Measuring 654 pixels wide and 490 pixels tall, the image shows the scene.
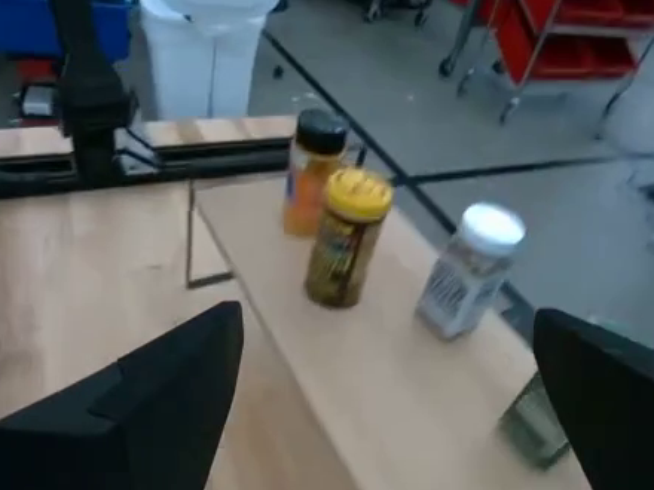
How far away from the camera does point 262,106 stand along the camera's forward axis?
2.59 meters

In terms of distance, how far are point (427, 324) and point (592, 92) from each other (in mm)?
4137

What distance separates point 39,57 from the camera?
1.85 meters

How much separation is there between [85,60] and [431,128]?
2392 mm

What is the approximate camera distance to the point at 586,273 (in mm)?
1971

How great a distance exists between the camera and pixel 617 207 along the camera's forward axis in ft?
8.04

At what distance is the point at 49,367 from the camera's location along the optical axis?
47.6 cm

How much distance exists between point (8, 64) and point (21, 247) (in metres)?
2.33

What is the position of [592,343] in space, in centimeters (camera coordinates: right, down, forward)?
(4.7, 1.8, 8.4)

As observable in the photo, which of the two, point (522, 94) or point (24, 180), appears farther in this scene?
point (522, 94)

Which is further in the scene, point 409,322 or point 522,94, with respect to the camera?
point 522,94

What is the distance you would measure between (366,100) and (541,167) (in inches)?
42.80

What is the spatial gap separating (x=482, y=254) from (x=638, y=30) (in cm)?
351.2

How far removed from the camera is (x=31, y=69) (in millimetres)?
1935

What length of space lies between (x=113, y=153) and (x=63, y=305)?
0.798 feet

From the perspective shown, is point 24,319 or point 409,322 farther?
point 24,319

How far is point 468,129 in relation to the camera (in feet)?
9.29

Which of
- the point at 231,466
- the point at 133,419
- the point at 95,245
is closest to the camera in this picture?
the point at 133,419

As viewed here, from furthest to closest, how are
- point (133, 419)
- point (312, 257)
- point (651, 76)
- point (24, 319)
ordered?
point (651, 76) > point (24, 319) > point (312, 257) > point (133, 419)

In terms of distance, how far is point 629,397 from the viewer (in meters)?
0.07

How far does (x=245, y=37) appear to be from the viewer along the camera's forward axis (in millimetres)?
1839

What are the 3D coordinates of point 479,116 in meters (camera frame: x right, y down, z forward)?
(0.966, -0.813, 3.012)

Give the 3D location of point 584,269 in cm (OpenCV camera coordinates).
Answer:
(109.4, 10.4, 199.6)
